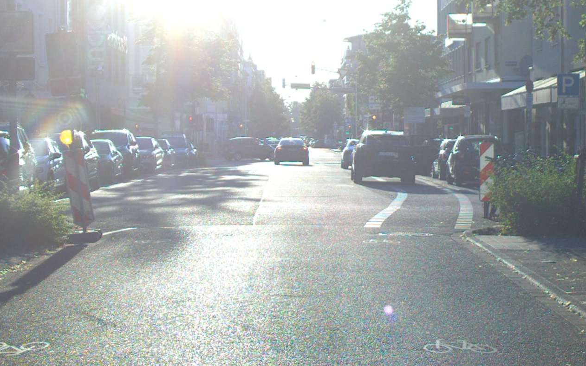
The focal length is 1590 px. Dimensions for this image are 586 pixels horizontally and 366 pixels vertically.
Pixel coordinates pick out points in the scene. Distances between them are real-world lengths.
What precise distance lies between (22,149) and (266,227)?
3970 millimetres

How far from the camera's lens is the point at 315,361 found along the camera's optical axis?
10378mm

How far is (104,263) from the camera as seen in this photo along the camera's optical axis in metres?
18.3

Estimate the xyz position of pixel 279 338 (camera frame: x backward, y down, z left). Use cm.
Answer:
(-1156, 112, 10)

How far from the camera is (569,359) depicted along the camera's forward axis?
10.6 meters

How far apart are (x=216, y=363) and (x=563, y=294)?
5.33 metres

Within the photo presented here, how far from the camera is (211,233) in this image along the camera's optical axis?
2289 cm

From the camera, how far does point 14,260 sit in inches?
735

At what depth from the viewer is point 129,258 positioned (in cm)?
1882

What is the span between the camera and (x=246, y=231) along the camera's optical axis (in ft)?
74.9

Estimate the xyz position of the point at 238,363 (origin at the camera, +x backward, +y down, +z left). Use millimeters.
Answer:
(-10366, 1166, 353)

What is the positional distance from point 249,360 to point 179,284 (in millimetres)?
5257

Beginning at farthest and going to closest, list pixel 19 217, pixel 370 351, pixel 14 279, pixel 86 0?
pixel 86 0 > pixel 19 217 > pixel 14 279 > pixel 370 351

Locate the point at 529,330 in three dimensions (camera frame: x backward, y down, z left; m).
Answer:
(-12.10, 1.12, -1.80)

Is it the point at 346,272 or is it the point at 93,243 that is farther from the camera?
the point at 93,243

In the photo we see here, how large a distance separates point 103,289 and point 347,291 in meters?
2.36

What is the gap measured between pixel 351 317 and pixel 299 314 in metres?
0.49

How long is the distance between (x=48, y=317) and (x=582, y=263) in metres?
7.14

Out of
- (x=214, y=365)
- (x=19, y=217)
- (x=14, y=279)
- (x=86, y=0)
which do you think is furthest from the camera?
(x=86, y=0)

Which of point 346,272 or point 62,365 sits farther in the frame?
point 346,272

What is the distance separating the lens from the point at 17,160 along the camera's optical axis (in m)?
25.6

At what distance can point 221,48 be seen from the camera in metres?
77.3

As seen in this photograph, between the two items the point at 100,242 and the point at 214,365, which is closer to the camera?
the point at 214,365
